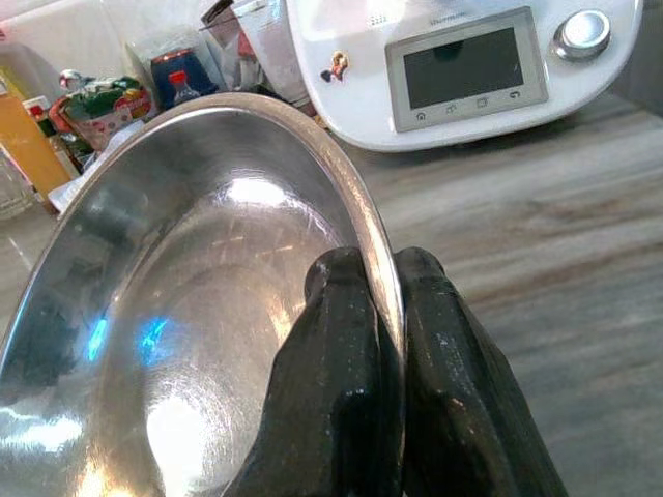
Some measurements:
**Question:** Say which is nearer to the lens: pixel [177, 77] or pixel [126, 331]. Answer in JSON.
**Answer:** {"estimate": "pixel [126, 331]"}

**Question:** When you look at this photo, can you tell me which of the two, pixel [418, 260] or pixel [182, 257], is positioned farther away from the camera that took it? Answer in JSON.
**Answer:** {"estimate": "pixel [182, 257]"}

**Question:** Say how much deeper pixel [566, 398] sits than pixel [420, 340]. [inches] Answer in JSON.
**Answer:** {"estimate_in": 3.0}

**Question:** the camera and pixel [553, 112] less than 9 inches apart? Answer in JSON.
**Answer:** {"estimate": false}

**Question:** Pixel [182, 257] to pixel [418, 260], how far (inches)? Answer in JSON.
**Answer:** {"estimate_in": 4.4}

